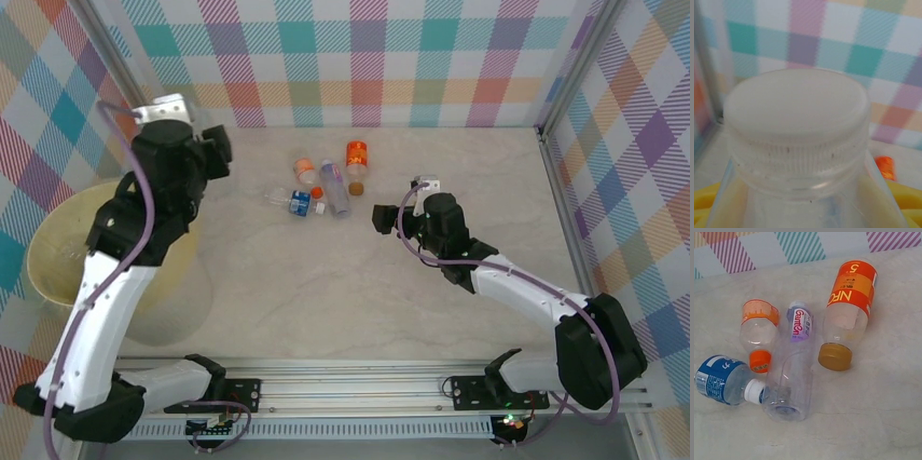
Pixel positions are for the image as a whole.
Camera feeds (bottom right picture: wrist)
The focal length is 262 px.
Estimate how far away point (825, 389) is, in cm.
33.0
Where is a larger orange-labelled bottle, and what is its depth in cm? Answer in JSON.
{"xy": [850, 306], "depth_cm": 33.0}
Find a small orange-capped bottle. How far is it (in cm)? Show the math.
Location: (759, 329)
Endpoints: (740, 334), (776, 338)
Size in the image = √((776 − 740)² + (338 − 334)²) = 36 px
Physical size ≈ 5.4 cm
Depth = focal length × physical size / size in the image = 262 × 5.4 / 36 = 39.3 cm
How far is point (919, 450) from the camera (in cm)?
24.9
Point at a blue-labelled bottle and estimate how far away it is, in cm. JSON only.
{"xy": [722, 380], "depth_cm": 32.9}
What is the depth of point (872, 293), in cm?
34.8
